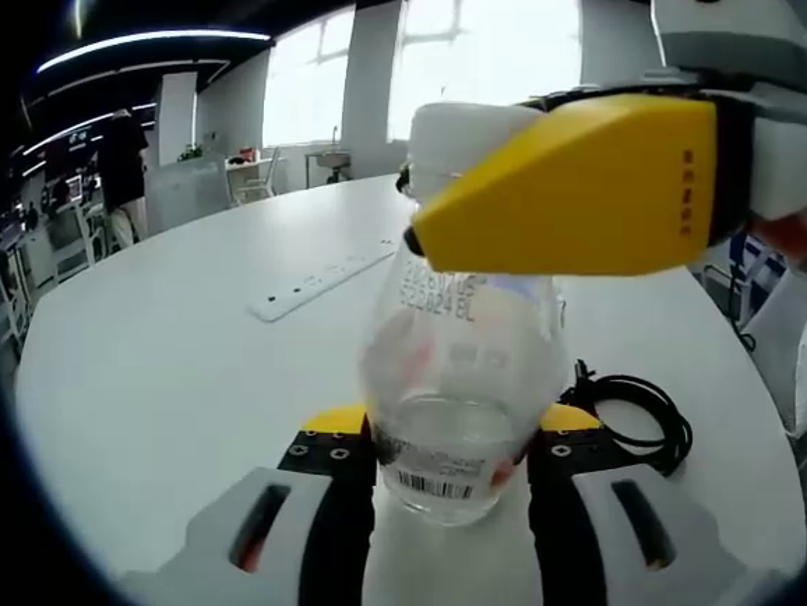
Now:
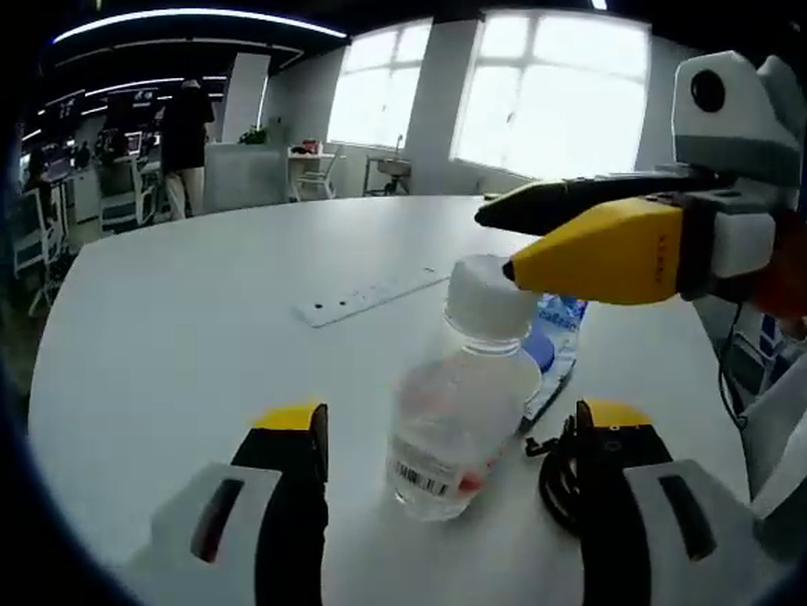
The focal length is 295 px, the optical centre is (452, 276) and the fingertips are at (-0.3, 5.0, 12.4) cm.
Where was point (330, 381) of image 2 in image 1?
[296, 376]
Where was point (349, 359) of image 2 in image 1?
[313, 347]
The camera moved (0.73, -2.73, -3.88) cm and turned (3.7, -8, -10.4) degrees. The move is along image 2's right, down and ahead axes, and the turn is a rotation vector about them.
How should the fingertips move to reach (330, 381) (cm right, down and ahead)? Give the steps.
Same point in image 1: (296, 376)
Lens distortion: too large to triangulate
Estimated depth ≈ 24.9 cm
Right of the camera ≈ -11.5 cm
Down from the camera ≈ 9.9 cm
Offset = (right, down, depth) - fingertips = (-11.5, 9.9, 24.9) - (-0.3, 5.0, 12.4) = (-11.2, 4.9, 12.5) cm
Between the fingers? no
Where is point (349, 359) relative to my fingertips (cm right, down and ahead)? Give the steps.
Same point in image 1: (313, 347)
Lens distortion: too large to triangulate
Estimated depth ≈ 28.5 cm
Right of the camera ≈ -10.6 cm
Down from the camera ≈ 8.6 cm
Offset = (right, down, depth) - fingertips = (-10.6, 8.6, 28.5) - (-0.3, 5.0, 12.4) = (-10.3, 3.6, 16.1) cm
Between the fingers? no
